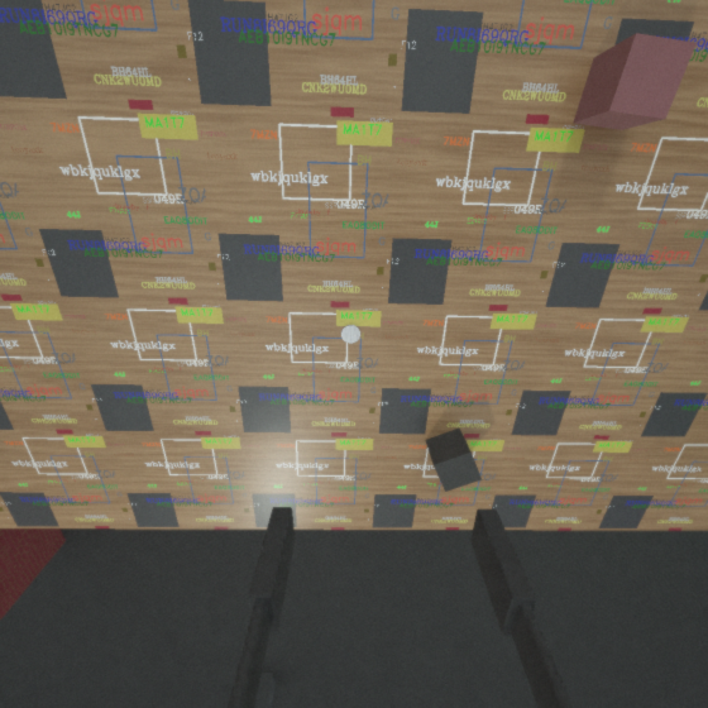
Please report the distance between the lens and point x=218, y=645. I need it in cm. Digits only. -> 181.2
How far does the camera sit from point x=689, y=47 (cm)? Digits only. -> 23.3
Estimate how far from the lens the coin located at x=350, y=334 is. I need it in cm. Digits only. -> 36.0
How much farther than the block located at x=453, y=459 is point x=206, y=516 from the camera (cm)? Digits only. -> 9.0
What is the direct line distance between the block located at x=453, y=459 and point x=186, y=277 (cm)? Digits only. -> 33.8
